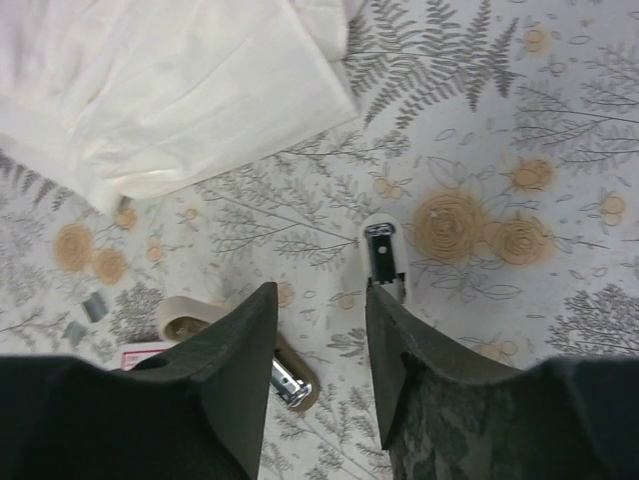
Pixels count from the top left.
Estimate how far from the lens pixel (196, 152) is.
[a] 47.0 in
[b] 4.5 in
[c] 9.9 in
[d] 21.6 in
c
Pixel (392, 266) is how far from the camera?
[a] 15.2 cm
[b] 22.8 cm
b
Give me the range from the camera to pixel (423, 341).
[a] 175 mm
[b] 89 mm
b
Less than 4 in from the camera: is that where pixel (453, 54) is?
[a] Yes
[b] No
b
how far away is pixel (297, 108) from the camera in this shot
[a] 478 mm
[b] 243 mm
b
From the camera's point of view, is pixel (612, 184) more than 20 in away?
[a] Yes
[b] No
b
